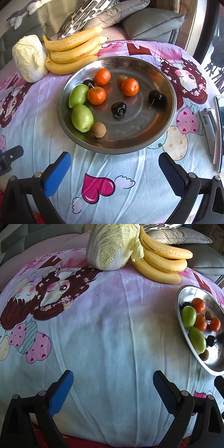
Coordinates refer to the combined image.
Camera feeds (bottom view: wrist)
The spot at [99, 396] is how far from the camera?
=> 13.5 cm
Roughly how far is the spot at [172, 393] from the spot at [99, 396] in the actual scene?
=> 10.6 cm
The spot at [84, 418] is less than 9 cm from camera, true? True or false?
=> false
